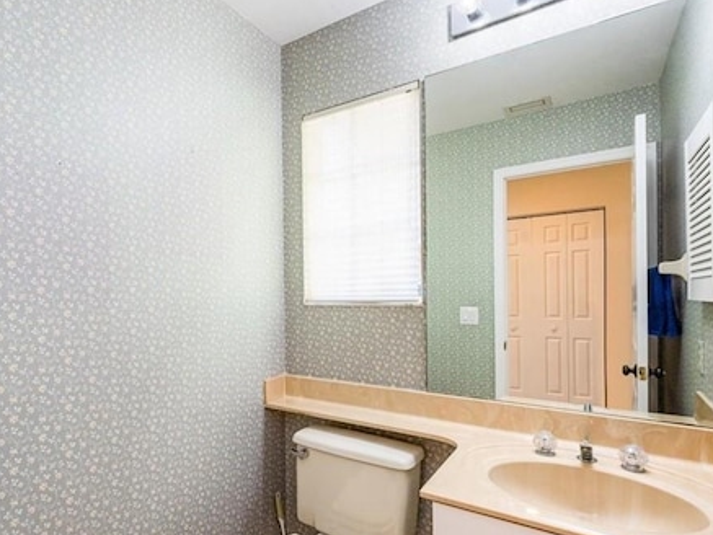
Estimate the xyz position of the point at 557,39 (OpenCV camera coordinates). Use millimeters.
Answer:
(624, -722, 1500)

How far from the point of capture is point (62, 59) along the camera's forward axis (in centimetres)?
111

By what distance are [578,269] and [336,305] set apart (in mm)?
892

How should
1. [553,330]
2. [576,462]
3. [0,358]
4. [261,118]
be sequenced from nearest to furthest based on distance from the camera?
[0,358]
[576,462]
[553,330]
[261,118]

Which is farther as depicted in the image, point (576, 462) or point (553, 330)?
point (553, 330)

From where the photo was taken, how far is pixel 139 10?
134cm

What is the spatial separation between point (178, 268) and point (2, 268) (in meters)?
0.53

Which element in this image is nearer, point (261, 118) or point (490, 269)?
point (490, 269)

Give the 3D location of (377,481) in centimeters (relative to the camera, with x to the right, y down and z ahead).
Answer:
(7, 77, 146)

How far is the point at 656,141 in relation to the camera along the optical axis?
1.39 meters

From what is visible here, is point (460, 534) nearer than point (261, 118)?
Yes

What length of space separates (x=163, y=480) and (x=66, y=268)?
0.77 metres

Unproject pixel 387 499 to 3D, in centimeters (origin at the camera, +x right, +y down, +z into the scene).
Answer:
(10, 83, 144)

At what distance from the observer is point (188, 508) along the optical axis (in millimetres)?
1368

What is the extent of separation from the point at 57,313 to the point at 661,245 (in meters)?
1.74

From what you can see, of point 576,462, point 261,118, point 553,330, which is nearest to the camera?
point 576,462

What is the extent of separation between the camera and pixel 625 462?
1.23 m

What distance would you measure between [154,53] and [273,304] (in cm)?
105

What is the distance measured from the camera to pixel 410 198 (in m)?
1.73

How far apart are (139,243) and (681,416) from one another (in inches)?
66.9

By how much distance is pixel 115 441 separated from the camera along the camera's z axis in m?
1.15

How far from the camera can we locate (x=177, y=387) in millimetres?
1358

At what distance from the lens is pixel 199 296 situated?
1475 mm
